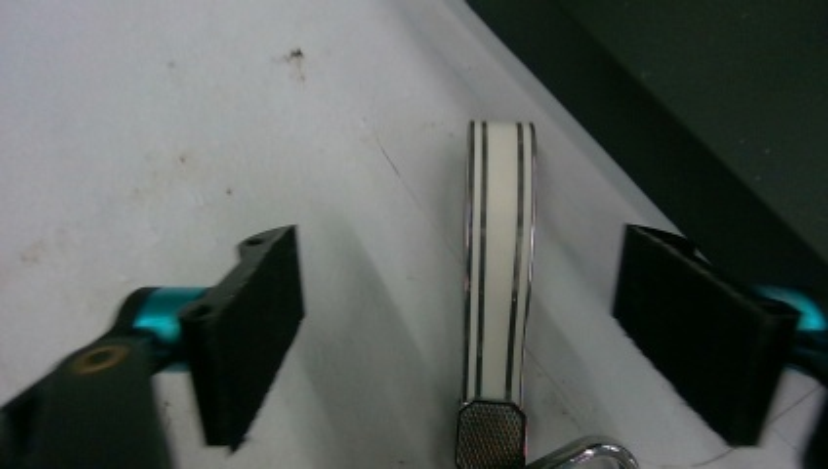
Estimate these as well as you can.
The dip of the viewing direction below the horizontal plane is 74 deg.
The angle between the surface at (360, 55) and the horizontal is 0 deg.
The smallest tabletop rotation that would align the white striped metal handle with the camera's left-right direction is 85 deg.
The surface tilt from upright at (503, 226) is 83 deg.
